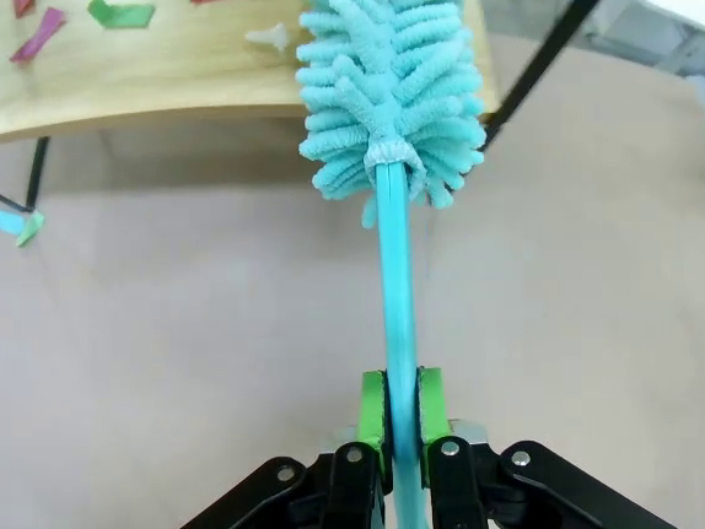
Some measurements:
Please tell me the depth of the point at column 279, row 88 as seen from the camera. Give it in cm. 22.2 centimetres
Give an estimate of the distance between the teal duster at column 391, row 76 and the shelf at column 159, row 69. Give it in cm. 14.8 centimetres
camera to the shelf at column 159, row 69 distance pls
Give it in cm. 22.1 centimetres
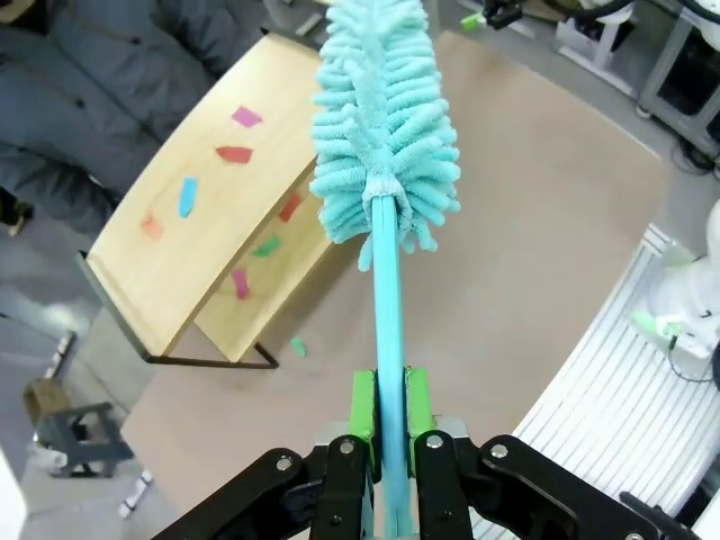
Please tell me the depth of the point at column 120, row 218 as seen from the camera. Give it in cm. 46.5 centimetres
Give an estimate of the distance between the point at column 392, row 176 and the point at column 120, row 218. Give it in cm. 45.6 centimetres
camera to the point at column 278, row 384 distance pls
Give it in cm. 72.6 centimetres
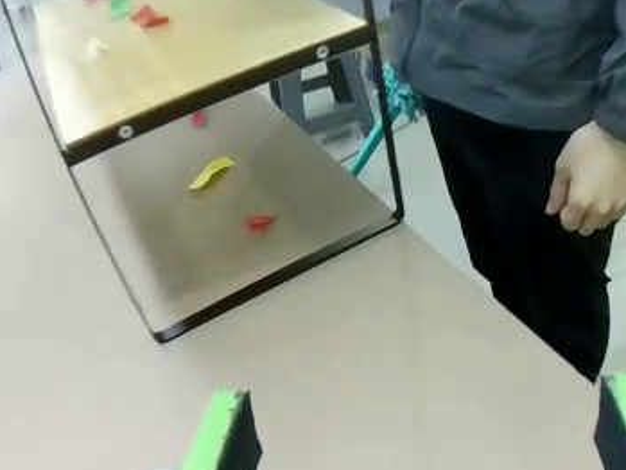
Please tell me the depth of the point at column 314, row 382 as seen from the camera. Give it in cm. 39.3 centimetres
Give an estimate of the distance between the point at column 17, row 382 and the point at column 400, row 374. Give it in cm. 28.2 centimetres
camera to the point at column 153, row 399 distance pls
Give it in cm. 40.8 centimetres
